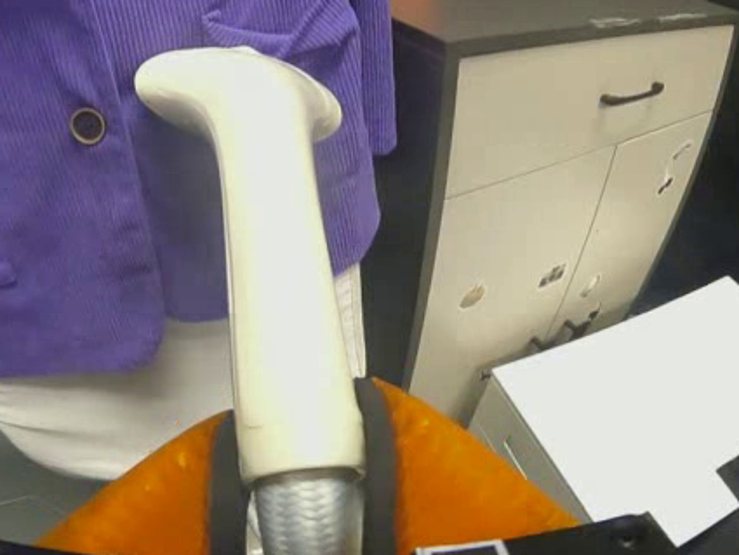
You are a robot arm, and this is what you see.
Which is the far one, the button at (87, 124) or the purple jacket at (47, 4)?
The button.
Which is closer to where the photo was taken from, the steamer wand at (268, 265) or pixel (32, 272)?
The steamer wand at (268, 265).
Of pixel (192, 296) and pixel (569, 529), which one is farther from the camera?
Pixel (192, 296).
